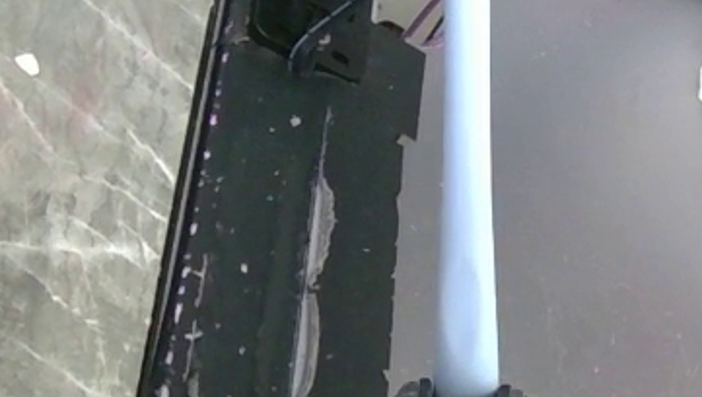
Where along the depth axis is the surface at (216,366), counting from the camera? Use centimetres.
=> 39.9
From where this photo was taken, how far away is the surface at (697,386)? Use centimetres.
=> 59.0
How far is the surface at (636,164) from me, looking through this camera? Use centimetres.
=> 64.4
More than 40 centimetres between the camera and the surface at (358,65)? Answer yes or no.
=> Yes.
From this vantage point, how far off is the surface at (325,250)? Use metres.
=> 0.452
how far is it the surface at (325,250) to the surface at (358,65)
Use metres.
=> 0.119
